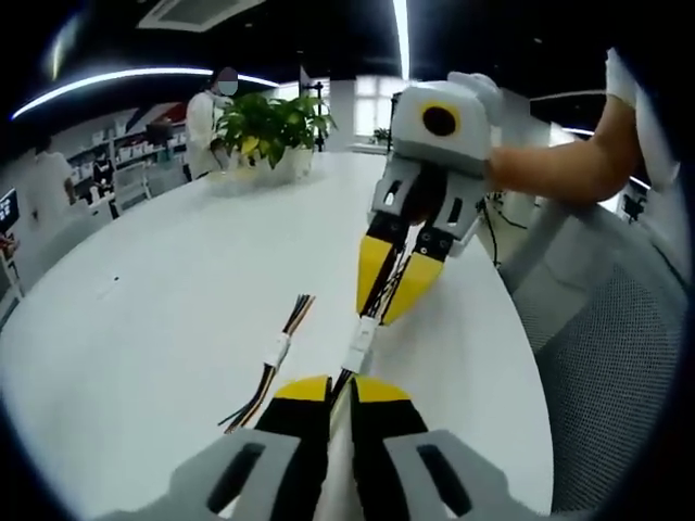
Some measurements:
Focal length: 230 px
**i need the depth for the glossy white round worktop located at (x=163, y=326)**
185mm

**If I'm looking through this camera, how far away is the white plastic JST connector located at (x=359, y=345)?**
133mm

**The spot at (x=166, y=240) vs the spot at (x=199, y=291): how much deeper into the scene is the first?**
121mm

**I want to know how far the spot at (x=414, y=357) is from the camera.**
177mm

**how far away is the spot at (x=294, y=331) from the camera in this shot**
200mm

